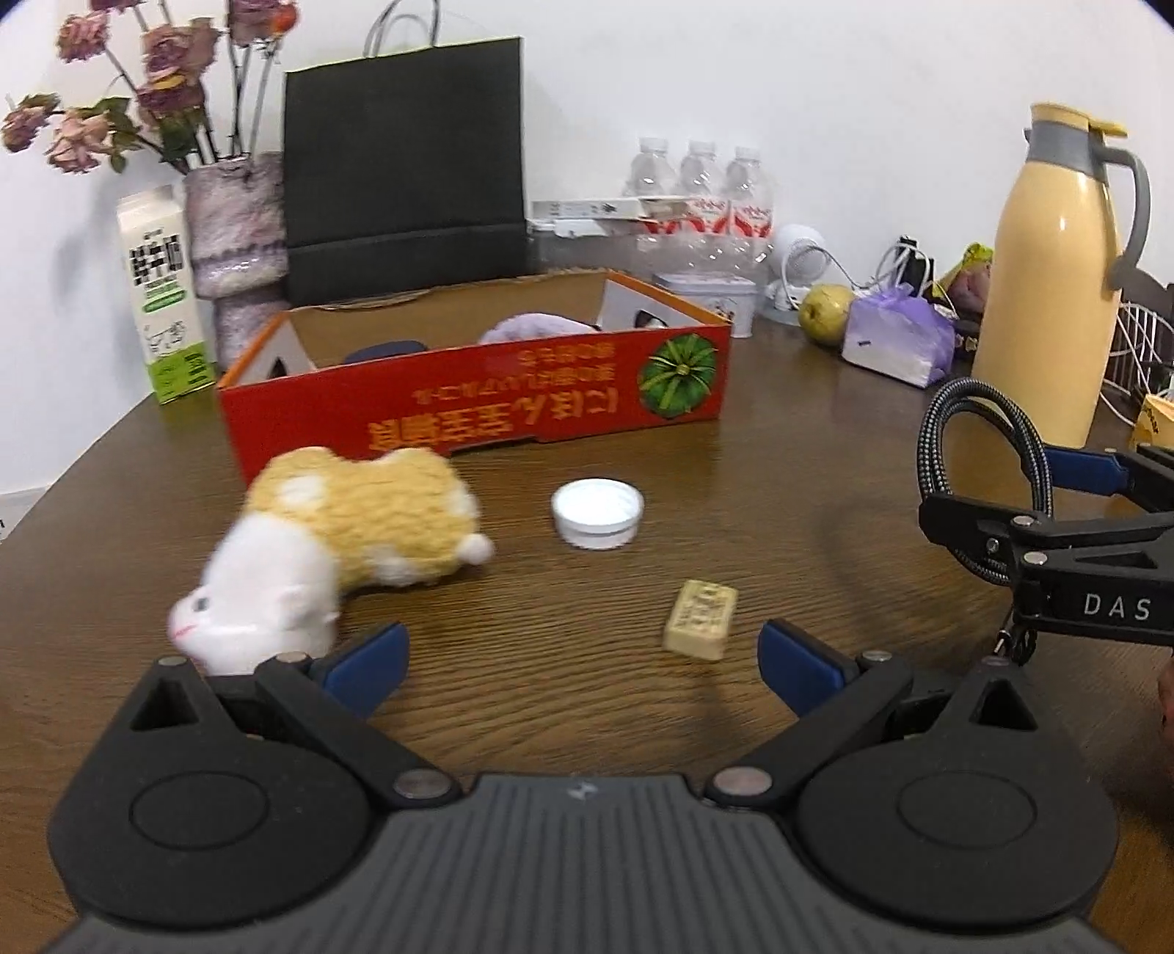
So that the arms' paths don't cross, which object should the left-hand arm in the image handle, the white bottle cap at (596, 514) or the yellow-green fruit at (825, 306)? the white bottle cap
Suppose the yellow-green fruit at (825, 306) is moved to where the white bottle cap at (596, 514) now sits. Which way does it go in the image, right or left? left
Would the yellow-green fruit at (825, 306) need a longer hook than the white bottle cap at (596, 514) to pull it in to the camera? yes
